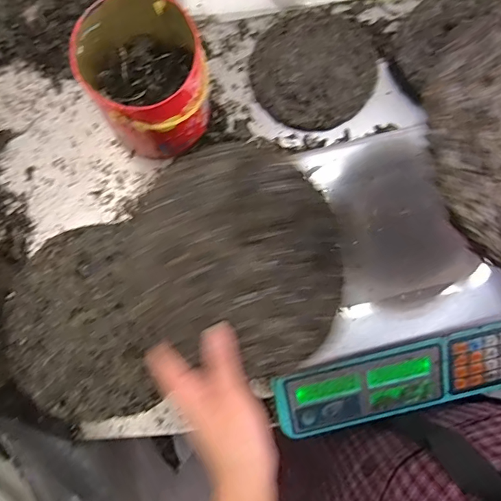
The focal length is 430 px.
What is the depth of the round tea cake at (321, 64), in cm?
70.5
